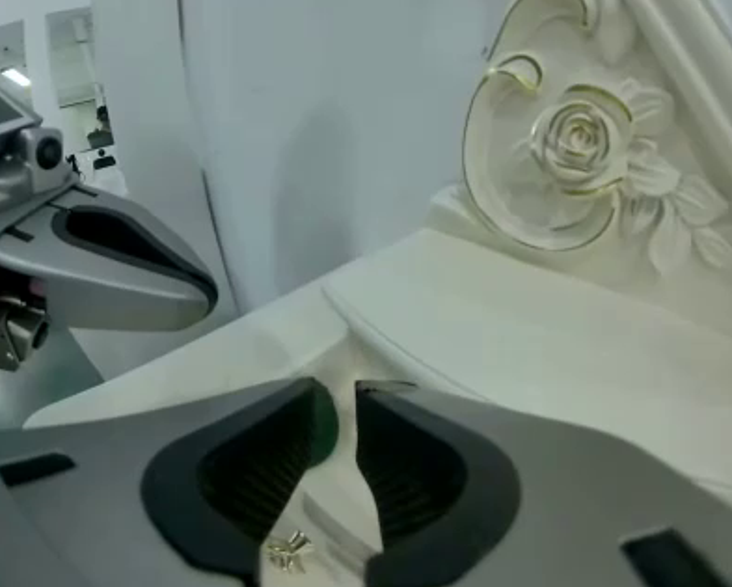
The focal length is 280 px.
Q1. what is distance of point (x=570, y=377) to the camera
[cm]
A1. 12.7 centimetres

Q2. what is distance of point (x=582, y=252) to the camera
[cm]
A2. 17.6 centimetres

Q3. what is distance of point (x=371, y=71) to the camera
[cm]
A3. 25.0 centimetres

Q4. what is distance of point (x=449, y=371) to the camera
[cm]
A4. 13.7 centimetres

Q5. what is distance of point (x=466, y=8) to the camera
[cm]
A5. 15.9 centimetres

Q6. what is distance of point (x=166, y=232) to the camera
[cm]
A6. 13.8 centimetres

